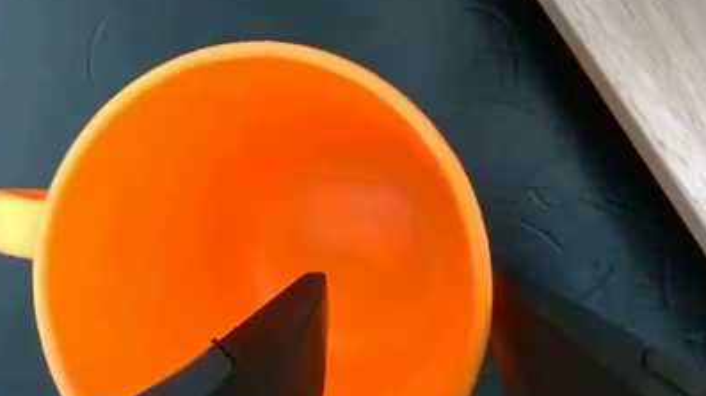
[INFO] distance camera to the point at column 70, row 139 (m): 0.211
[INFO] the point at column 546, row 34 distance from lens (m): 0.175
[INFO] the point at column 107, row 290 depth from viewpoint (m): 0.120
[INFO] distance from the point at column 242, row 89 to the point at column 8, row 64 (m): 0.155
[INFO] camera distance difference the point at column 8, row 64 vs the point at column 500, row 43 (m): 0.041
